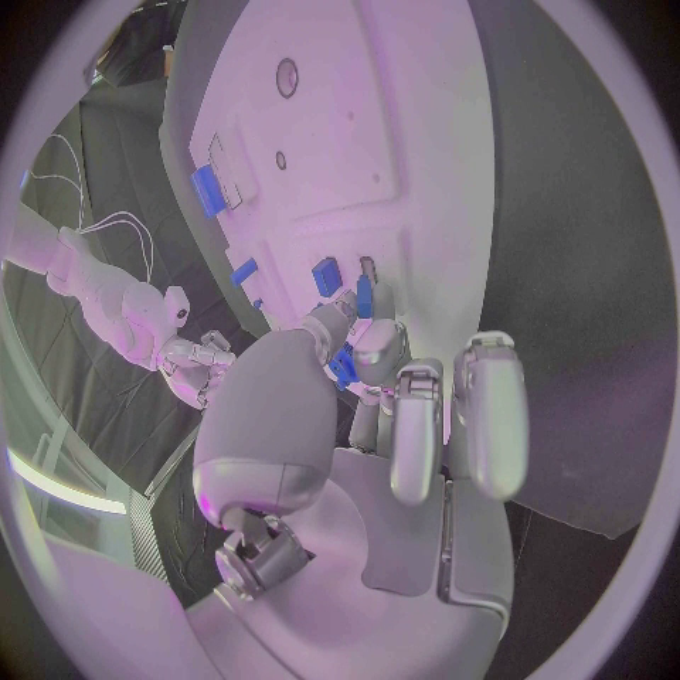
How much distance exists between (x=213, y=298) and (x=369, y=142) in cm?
118.8

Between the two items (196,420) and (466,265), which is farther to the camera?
(196,420)

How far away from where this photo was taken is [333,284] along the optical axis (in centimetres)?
15.3

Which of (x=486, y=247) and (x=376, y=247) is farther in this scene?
(x=376, y=247)

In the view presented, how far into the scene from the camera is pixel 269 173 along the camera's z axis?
138mm

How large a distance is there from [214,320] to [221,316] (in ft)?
0.169

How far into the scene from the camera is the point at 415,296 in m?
0.129

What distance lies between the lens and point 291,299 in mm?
262

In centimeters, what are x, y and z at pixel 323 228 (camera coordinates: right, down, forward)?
(-1.6, -7.5, 14.5)

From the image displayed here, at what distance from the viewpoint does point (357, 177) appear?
0.316 feet

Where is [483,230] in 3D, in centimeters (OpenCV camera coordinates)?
(7.2, -4.7, 7.6)

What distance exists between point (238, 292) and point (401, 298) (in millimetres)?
468

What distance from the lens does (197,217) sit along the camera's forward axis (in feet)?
1.179

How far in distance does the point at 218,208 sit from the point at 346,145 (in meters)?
0.228

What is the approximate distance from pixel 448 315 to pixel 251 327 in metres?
0.613

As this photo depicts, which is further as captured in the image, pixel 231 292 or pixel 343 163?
pixel 231 292

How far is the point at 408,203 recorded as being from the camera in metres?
0.094

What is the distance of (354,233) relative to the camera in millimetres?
123

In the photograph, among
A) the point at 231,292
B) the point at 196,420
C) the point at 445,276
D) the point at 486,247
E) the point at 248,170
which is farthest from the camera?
the point at 196,420

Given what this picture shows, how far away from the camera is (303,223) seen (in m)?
0.156

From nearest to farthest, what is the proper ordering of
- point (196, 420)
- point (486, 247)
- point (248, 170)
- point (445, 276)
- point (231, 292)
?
1. point (486, 247)
2. point (445, 276)
3. point (248, 170)
4. point (231, 292)
5. point (196, 420)

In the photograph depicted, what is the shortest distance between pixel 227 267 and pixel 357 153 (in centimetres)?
43.8

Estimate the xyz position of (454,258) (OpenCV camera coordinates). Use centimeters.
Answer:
(6.4, -3.9, 9.6)
